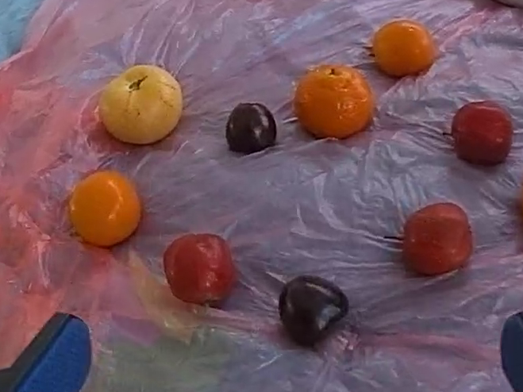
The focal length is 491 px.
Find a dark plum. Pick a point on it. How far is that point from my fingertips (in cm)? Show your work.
Where the fingertips would meet: at (298, 308), depth ≈ 12.9 cm
Dark plum: at (311, 310), depth ≈ 19.3 cm
Forward = object depth - fingertip depth = 19.3 - 12.9 = 6.4 cm
Right of the fingertips ≈ 0.6 cm
Down from the fingertips ≈ 1.9 cm
Total distance = √(forward² + right² + down²) = √(6.4² + 0.6² + 1.9²) = 6.7 cm
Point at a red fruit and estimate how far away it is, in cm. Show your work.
Pixel: (197, 267)
Edge pixels: (164, 269), (237, 269)
Size in the image = 237 - 164 = 73 px
Physical size ≈ 3.2 cm
Depth = focal length · physical size / size in the image = 491 · 3.2 / 73 = 21.5 cm
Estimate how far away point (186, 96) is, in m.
0.32
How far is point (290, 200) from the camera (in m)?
0.25
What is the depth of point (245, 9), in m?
0.39
